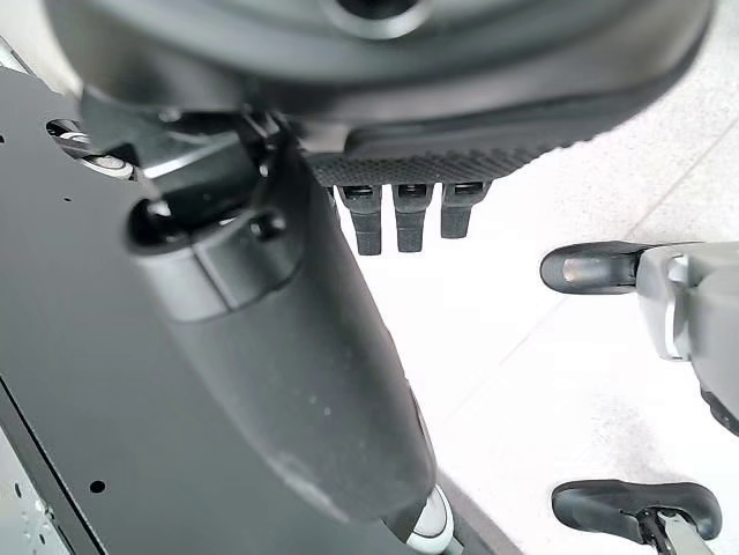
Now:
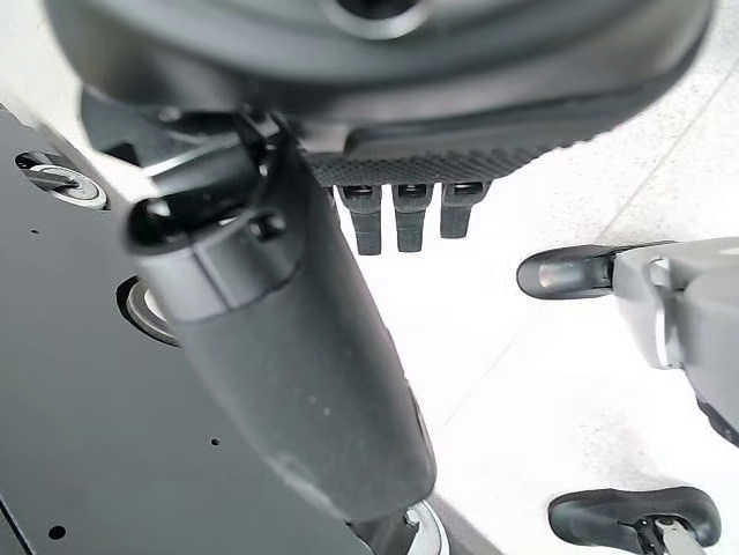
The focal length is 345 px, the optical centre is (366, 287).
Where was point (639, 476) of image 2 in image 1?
[645, 470]
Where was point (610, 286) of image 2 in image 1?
[634, 283]
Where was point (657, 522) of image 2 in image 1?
[660, 513]
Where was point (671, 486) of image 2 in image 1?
[676, 481]
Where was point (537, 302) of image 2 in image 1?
[558, 296]
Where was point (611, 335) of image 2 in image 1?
[631, 333]
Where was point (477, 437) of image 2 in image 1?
[488, 422]
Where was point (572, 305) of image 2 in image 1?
[594, 301]
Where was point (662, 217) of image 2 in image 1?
[694, 218]
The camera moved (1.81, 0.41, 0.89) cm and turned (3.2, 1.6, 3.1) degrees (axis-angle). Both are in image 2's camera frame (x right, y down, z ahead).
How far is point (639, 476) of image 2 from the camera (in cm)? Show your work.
Same point in image 1: (645, 470)
Lens distortion: small
Without the rotation = (645, 470) rotated by (-3.2, -1.6, -3.1) degrees = (647, 475)
Parallax in x = 647 - 639 = 8 px, too small to triangulate
Estimated depth: about 42.4 cm
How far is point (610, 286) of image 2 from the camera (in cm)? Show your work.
Same point in image 1: (634, 283)
Lens distortion: small
Without the rotation = (634, 283) rotated by (-3.2, -1.6, -3.1) degrees = (619, 288)
Parallax in x = 619 - 610 = 9 px, too small to triangulate
Estimated depth: about 40.7 cm
